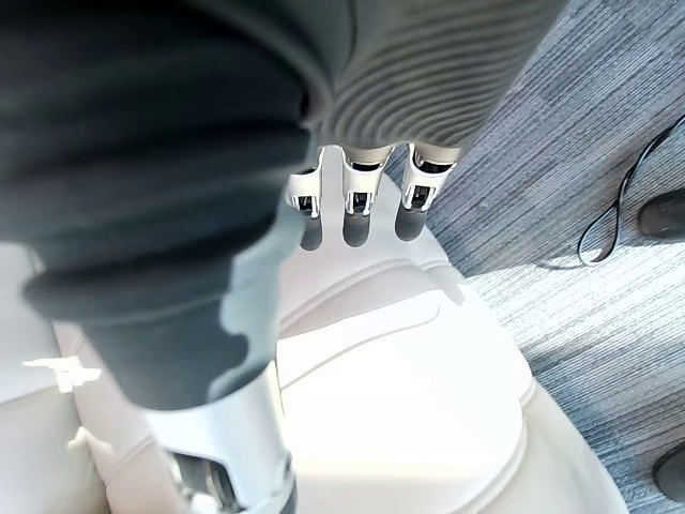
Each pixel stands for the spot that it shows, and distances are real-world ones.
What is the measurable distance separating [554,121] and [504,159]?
0.082 metres

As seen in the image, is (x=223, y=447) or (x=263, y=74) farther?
(x=223, y=447)

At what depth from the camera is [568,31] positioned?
0.475 metres

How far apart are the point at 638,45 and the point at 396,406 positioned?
586 millimetres

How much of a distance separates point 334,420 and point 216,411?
0.215 m

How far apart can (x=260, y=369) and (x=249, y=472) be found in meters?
0.024

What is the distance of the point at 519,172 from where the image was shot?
52.1 centimetres

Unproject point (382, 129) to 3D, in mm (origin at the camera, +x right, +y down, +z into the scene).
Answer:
(12, -34, 79)

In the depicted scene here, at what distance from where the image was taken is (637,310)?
455mm

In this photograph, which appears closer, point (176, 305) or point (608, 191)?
point (176, 305)

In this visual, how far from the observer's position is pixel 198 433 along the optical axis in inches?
2.42

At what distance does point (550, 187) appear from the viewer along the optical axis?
0.500 meters

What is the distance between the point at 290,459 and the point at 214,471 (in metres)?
0.021

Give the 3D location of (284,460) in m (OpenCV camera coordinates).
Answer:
(-0.012, 0.046, 0.077)

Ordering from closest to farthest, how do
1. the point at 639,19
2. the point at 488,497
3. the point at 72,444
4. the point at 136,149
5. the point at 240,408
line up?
the point at 136,149
the point at 240,408
the point at 488,497
the point at 639,19
the point at 72,444

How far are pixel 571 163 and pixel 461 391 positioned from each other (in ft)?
1.395

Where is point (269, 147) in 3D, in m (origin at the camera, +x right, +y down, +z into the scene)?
(-0.010, -0.019, 0.050)

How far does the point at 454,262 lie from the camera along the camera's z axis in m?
0.584

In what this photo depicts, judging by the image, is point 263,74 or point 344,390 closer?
point 263,74

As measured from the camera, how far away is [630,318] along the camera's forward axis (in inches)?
18.09

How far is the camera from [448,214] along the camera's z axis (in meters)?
0.585

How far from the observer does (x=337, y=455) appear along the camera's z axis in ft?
0.817

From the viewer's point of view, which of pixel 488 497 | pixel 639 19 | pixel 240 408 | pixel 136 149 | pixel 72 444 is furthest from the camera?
pixel 72 444
